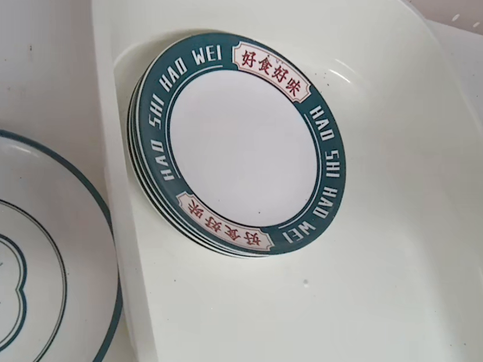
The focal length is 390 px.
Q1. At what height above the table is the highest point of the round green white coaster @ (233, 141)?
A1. It reaches 3.4 cm.

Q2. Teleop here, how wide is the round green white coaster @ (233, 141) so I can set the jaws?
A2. The round green white coaster @ (233, 141): about 18.1 cm.

